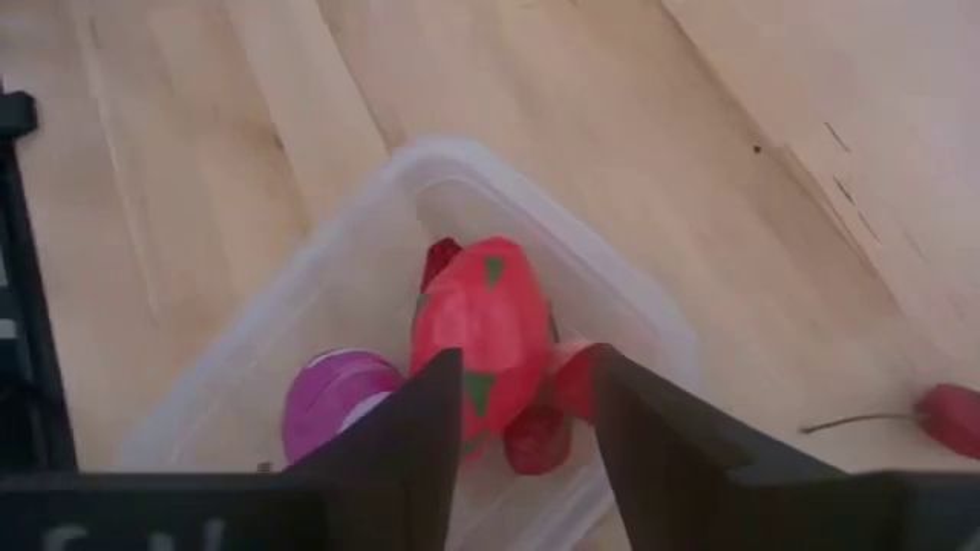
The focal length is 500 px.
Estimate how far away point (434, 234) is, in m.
0.214
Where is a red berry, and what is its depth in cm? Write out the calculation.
Pixel: (539, 430)
Edge pixels: (537, 404), (537, 473)
Size in the image = 473 - 404 = 69 px
Real size ~ 2.4 cm
Distance = focal length * real size / size in the image = 500 * 2.4 / 69 = 17.4 cm
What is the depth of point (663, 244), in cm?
19.3
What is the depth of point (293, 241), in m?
0.229
